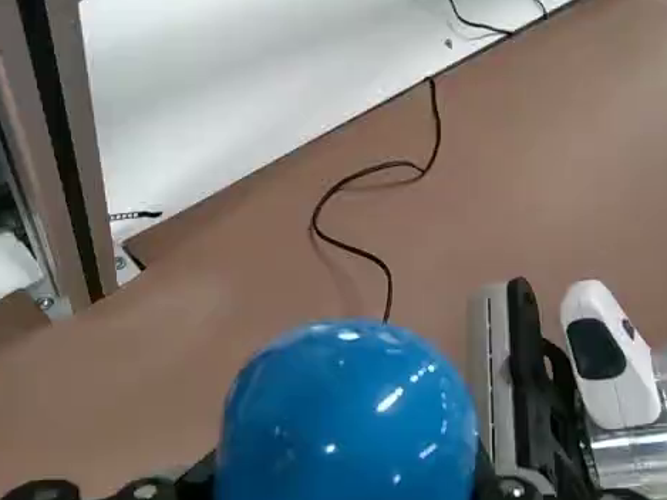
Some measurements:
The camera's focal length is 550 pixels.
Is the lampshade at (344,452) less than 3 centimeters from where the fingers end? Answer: No.
